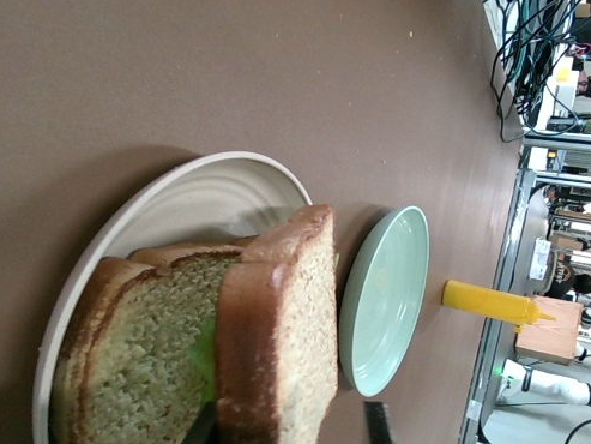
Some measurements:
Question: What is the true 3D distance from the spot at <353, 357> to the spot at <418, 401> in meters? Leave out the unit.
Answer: 0.450

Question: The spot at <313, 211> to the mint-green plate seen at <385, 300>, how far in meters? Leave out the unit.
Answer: 0.314

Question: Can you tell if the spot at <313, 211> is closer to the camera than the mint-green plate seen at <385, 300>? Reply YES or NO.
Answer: YES

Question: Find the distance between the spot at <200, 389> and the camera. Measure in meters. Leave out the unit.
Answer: 0.239

